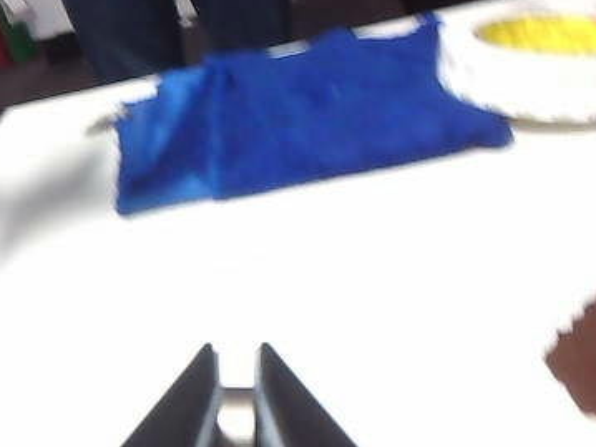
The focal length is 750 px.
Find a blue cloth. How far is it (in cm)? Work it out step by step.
Location: (248, 122)
Edges: (120, 144), (439, 83)
Apparent span = sqrt((439 - 120)**2 + (144 - 83)**2) = 325 px
Actual span ~ 20.2 cm
Depth = focal length * actual span / apparent span = 750 * 20.2 / 325 = 46.6 cm
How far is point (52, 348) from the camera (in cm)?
31.5
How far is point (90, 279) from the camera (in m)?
0.35
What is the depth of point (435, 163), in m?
0.38
